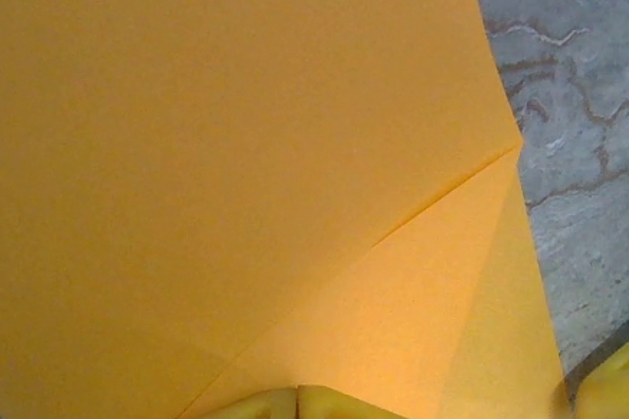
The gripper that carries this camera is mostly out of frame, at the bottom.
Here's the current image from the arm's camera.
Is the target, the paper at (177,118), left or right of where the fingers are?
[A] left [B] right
A
